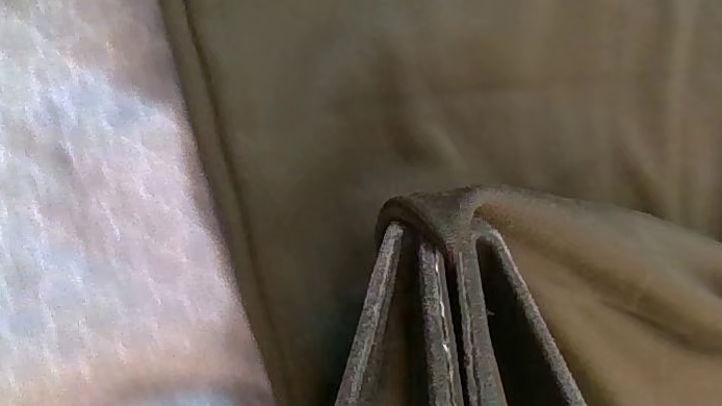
**I'm wondering how far point (286, 259) is from point (181, 392). I need it in centimeters.**
roughly 3.7 centimetres

**what is distance between point (186, 197) and point (93, 355)
I need it in centimeters.**
roughly 3.7 centimetres

**camera to point (93, 355) distance pls
I need it in centimeters.**
roughly 13.6 centimetres

**What is the distance between the camera and point (181, 392)? I need it in centimeters.**
roughly 14.5 centimetres

